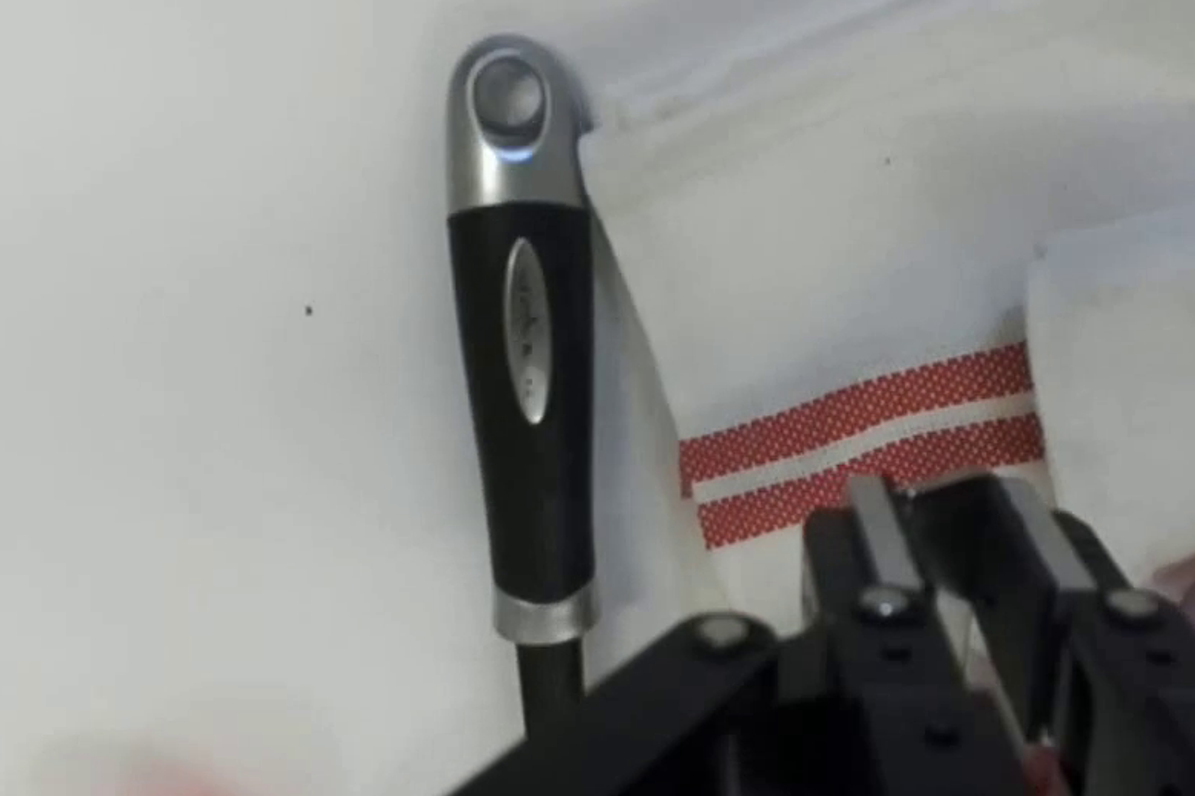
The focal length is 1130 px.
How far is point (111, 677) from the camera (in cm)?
29.6
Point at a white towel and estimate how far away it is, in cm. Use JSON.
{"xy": [976, 198], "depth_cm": 21.1}
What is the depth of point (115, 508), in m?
0.28
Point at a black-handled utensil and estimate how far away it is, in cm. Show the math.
Position in the image: (533, 384)
Edge pixels: (469, 384), (591, 381)
Span in pixels = √((591 − 469)² + (384 − 381)²) = 122 px
Actual span ≈ 2.5 cm
Distance from the camera = focal length × actual span ÷ span in pixels = 1130 × 2.5 ÷ 122 = 23.2 cm
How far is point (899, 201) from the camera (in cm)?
21.4
